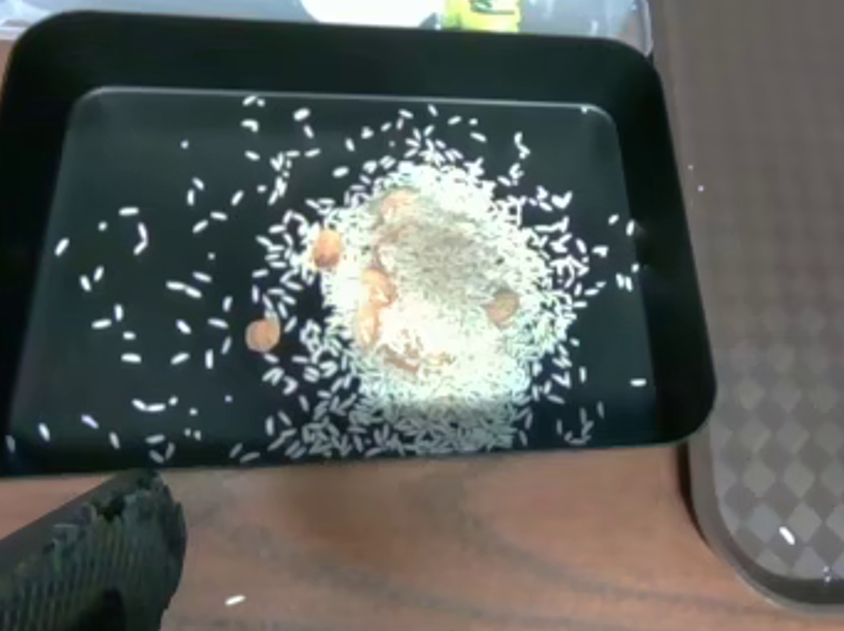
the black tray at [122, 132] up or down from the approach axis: down
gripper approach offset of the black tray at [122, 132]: 0.259 m
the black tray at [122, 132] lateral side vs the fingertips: left
